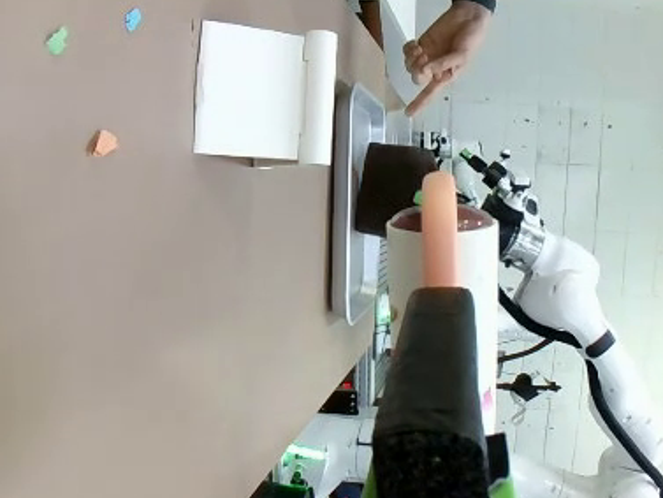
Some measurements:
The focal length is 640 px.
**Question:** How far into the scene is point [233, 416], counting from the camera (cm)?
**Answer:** 57

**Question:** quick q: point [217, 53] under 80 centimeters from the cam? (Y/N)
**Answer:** Y

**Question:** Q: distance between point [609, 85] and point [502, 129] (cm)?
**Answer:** 74

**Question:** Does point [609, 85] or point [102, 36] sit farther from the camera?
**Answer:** point [609, 85]

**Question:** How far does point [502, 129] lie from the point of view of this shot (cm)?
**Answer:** 383

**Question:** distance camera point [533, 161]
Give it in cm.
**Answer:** 378

